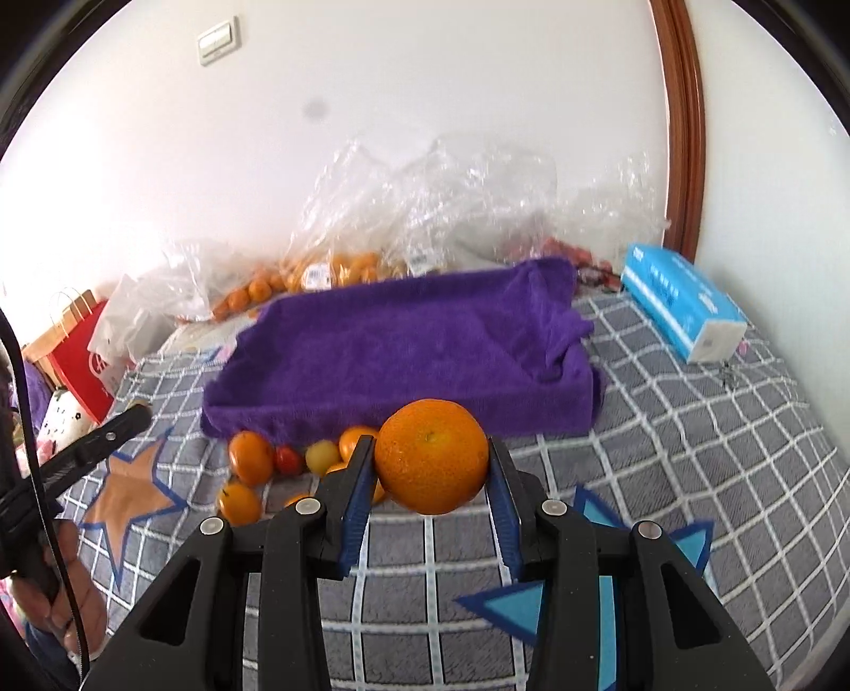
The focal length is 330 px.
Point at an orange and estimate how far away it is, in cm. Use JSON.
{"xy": [432, 464], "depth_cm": 9.7}
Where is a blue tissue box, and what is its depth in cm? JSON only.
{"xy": [681, 301], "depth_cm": 24.9}
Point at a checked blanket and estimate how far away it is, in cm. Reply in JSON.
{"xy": [689, 451], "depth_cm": 18.4}
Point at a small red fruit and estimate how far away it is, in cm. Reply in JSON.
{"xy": [287, 458], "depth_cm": 22.1}
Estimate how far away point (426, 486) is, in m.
0.095
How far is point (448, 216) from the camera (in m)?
0.384
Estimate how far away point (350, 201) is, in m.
0.430
